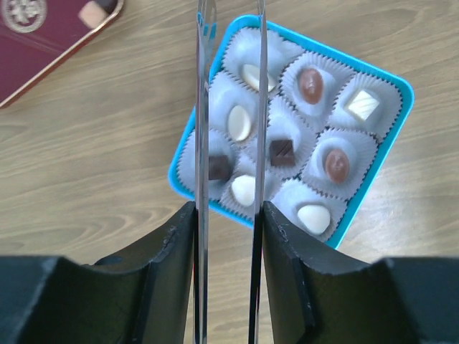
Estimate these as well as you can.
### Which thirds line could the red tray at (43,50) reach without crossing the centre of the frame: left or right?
left

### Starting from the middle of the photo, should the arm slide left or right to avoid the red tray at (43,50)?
right

